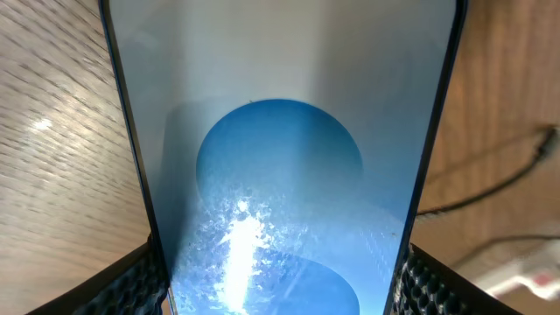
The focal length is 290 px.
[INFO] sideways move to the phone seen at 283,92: 1 millimetre to the right.
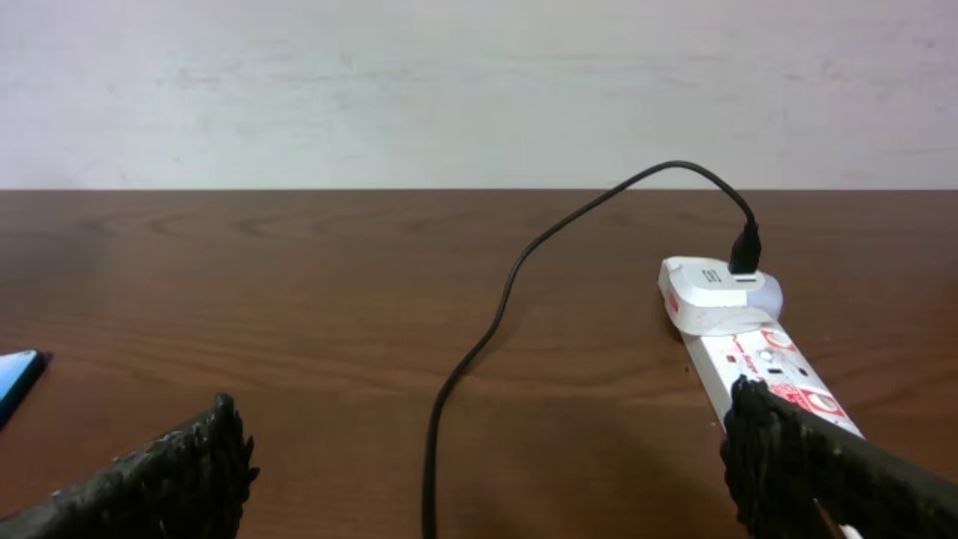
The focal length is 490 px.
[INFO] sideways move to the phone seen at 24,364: 332 millimetres to the left.
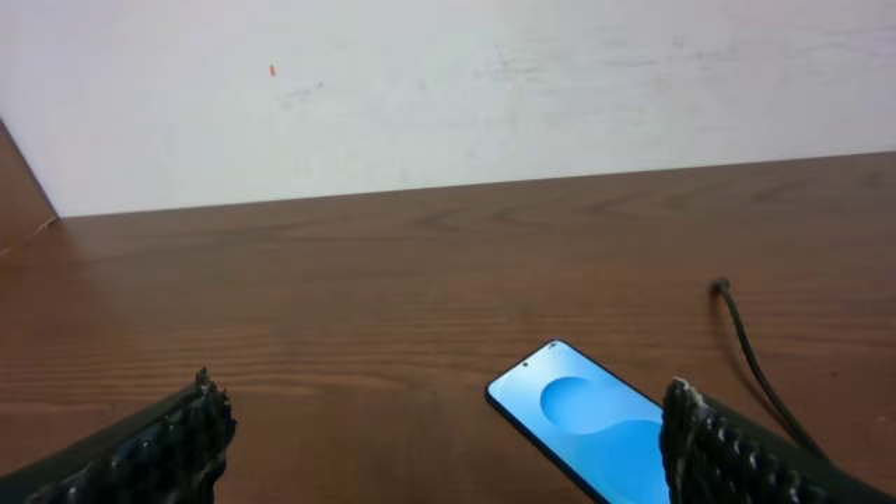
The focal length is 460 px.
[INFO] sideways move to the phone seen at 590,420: 84 millimetres to the right.
